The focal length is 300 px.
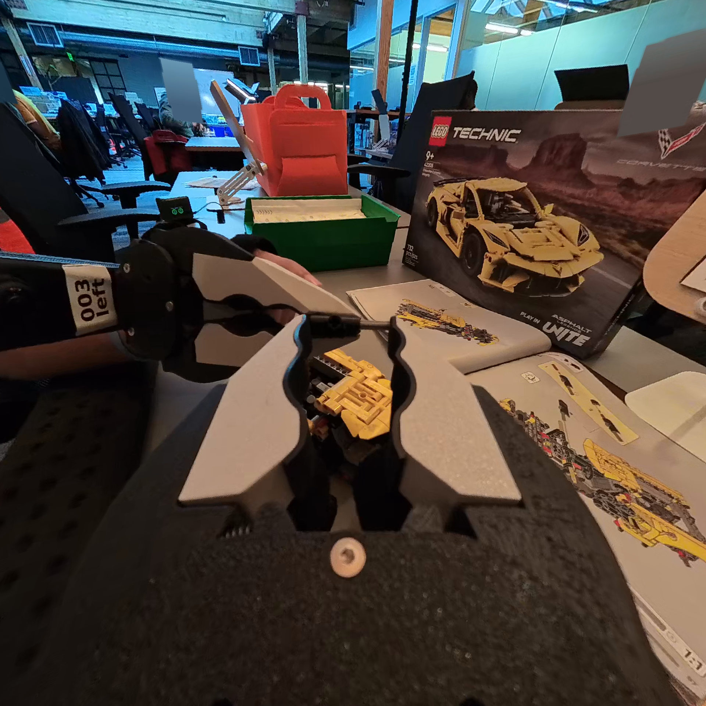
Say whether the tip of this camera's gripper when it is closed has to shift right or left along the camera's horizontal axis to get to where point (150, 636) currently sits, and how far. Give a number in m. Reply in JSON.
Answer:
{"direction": "left", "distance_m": 0.028}

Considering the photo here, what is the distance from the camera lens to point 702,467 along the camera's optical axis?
0.275 metres

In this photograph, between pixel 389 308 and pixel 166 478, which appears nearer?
pixel 166 478

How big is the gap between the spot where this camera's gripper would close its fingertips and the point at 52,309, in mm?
154

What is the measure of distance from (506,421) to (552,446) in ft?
0.870

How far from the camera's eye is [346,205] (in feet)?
2.374

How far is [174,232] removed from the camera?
171 millimetres

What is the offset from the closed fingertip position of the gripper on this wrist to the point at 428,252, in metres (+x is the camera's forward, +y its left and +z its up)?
(0.423, -0.147, 0.181)

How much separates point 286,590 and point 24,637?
9.04 inches

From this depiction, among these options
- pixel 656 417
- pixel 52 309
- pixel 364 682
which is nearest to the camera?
pixel 364 682

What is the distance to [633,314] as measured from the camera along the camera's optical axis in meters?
1.455

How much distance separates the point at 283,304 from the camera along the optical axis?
0.152 meters

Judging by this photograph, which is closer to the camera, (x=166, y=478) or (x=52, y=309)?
(x=166, y=478)

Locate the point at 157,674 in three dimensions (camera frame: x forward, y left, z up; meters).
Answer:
(0.038, 0.025, -0.042)

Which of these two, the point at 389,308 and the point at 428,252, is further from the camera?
the point at 428,252

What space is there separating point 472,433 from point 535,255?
43.2cm

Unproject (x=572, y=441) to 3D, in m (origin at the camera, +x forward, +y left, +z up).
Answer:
(0.291, -0.216, -0.087)

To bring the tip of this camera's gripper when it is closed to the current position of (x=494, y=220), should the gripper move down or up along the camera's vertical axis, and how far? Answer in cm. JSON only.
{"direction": "up", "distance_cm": 18.5}

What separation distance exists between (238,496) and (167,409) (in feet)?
0.988

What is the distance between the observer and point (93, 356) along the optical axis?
307 mm

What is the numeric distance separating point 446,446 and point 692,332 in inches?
95.58

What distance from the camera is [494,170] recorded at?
0.431 metres

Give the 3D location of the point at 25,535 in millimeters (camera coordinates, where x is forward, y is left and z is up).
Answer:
(194, 215, -120)

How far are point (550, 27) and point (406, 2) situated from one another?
2.720 m

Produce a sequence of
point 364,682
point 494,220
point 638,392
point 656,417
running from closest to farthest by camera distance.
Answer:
1. point 364,682
2. point 656,417
3. point 638,392
4. point 494,220

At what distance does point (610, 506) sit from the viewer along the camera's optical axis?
244mm

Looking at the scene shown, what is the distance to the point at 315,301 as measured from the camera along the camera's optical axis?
150 millimetres
